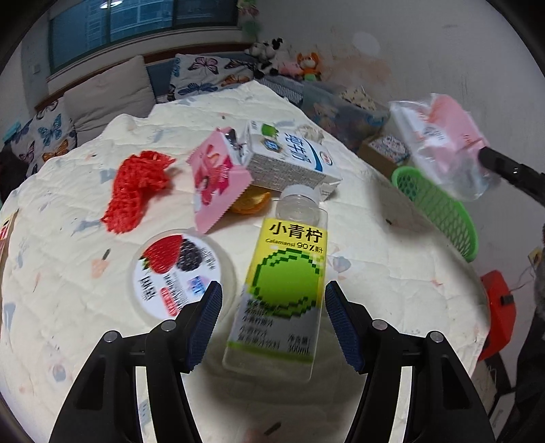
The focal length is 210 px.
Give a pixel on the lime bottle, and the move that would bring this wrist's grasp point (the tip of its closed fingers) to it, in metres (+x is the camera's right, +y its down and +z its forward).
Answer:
[286, 283], offset (0.010, -0.003, -0.001)

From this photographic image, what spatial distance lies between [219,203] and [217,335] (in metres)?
0.108

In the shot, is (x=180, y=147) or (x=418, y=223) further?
(x=180, y=147)

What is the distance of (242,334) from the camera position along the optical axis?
108mm

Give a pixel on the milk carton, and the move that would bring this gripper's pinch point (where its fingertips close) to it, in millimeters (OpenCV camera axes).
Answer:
(290, 160), offset (18, -101, 57)

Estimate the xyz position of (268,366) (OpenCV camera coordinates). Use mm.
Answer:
(-2, 73, 98)

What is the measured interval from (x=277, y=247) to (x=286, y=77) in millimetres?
1489

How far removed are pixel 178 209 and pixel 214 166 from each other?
6.9 centimetres

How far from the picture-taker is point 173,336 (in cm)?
6.9

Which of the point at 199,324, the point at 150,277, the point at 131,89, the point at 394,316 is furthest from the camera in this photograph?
the point at 131,89

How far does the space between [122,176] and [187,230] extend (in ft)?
0.321

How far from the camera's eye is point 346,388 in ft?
0.406

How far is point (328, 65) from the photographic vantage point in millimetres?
1005

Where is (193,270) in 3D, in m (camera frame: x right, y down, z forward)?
(-0.061, 0.029, 0.154)

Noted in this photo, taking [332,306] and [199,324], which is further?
[332,306]

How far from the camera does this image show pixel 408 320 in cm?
16.2

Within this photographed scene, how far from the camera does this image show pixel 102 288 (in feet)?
0.478

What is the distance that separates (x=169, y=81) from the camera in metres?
1.024

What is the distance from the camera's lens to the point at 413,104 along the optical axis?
13.6 centimetres

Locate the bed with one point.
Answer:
(68, 307)
